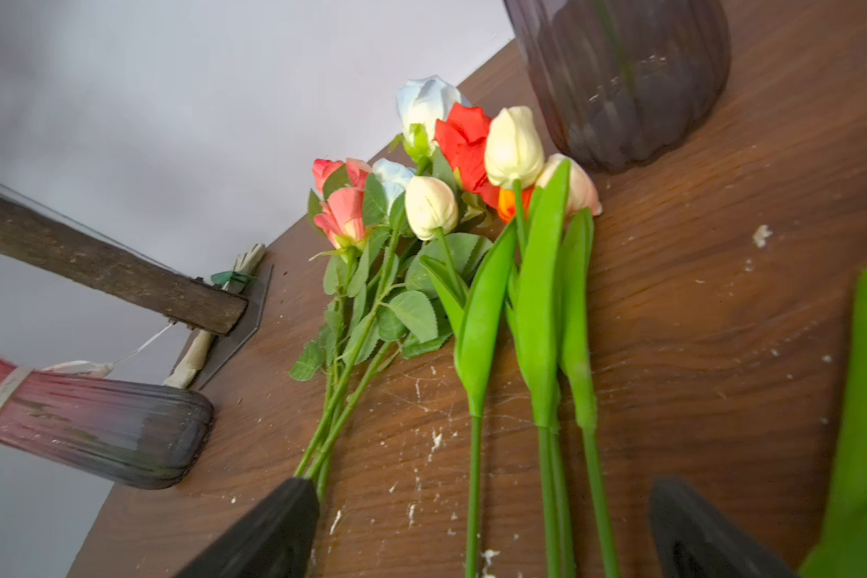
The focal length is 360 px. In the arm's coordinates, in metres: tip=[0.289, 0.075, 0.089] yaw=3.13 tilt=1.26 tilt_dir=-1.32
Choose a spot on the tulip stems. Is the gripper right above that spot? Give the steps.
Tulip stems: at (549, 500)
Where the gripper would land: (604, 544)
Offset right in the picture ≈ -0.013 m
Offset up in the picture ≈ 0.014 m
Picture right, in the arm's axes = (cos(yaw), sin(yaw)) = (cos(3.13), sin(3.13)) = (-1.000, 0.012)
Picture up, in the arm's axes = (-sin(yaw), cos(yaw)) = (-0.012, -1.000)
Move = offset right × picture right + offset up × picture up = -0.013 × (-1.000, 0.012) + 0.014 × (-0.012, -1.000) = (0.013, -0.014) m
Goal = tip + move = (0.289, 0.075) + (0.013, -0.014) = (0.302, 0.061) m
Length of the move = √(0.013² + (-0.014)²) = 0.019 m
Lined up (within 0.02 m)? 0.019 < 0.02, so yes
